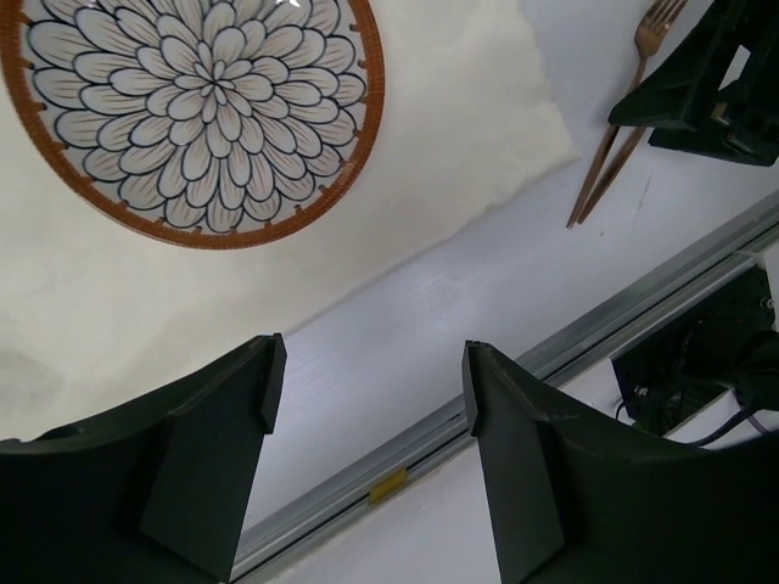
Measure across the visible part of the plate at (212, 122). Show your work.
Physical size ≈ 19.5 cm
Edges: (23, 124), (379, 124)
Apparent size = 379 - 23 = 356 px
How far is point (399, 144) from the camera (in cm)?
34.6
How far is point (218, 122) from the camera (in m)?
0.302
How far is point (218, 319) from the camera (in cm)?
33.1
